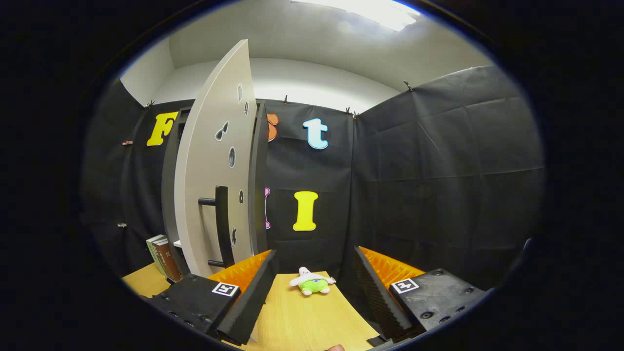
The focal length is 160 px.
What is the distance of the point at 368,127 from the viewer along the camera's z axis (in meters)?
0.47

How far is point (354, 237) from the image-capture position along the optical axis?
1.491 ft

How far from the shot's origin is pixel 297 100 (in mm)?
536

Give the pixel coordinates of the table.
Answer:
(302,321)

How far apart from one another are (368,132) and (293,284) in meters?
0.52

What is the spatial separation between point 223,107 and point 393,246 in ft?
1.41

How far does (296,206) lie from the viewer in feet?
1.47

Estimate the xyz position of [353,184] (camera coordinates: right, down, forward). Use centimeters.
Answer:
(13.4, 1.9, 50.2)

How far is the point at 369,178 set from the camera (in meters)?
0.44

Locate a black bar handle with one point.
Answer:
[222, 224]

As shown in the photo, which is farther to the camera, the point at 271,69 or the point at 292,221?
the point at 271,69

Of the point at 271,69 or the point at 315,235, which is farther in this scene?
the point at 271,69

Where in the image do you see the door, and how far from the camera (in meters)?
(215,161), 0.090 meters

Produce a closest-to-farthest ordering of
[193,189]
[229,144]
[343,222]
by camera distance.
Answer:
[193,189] → [229,144] → [343,222]

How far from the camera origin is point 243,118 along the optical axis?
0.477ft

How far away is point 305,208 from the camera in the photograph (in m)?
0.46

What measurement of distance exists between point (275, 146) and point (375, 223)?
0.38m

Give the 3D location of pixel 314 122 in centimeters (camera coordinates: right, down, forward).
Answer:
(0.6, -21.3, 49.2)

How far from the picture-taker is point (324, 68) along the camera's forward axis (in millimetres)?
667

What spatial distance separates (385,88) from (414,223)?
0.96 metres
